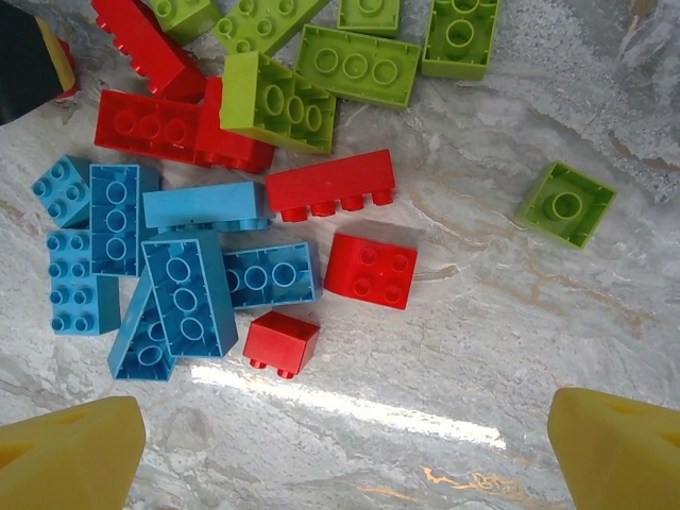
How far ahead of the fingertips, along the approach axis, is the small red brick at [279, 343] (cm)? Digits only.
10.4
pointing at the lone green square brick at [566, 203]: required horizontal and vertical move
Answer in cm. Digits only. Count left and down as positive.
-10.9, -0.9
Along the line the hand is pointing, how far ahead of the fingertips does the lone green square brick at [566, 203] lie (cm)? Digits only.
12.2
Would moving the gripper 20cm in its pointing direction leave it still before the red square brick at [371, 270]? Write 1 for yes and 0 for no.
0
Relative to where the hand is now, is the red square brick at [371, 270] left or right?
right
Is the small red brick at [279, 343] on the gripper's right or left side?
left
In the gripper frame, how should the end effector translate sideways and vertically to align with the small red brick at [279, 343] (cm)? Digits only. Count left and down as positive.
3.2, 6.0
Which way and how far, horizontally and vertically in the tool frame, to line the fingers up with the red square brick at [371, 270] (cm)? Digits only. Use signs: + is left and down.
-1.5, 2.7
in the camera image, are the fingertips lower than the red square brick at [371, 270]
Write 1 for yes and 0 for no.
1
